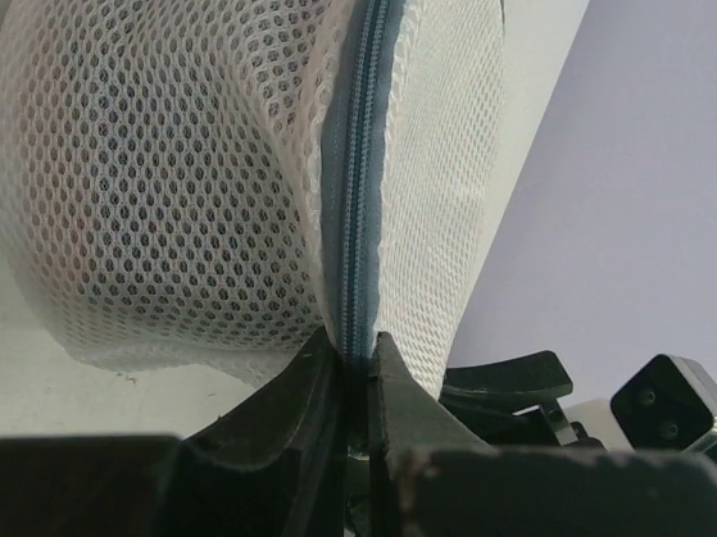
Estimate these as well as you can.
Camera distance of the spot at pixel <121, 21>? 5.5 inches
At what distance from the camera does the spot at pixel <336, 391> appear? 4.2 inches
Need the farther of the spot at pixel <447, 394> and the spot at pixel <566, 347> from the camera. the spot at pixel <566, 347>
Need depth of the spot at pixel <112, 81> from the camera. 5.4 inches
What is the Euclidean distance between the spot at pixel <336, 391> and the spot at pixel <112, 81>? 3.7 inches
